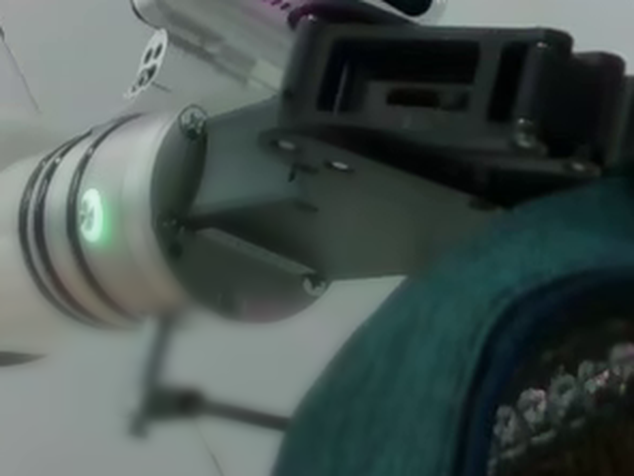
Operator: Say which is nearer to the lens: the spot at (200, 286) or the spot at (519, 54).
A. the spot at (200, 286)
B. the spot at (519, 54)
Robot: B
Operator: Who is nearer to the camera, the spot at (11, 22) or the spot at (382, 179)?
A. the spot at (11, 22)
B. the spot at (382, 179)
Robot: B
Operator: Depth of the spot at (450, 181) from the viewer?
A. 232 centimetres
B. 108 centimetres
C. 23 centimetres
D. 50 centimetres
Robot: C
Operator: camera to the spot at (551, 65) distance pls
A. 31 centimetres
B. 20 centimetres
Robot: B
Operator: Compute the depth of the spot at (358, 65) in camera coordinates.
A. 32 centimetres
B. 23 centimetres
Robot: B
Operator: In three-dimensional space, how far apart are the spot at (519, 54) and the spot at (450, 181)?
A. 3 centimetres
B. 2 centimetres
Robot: A
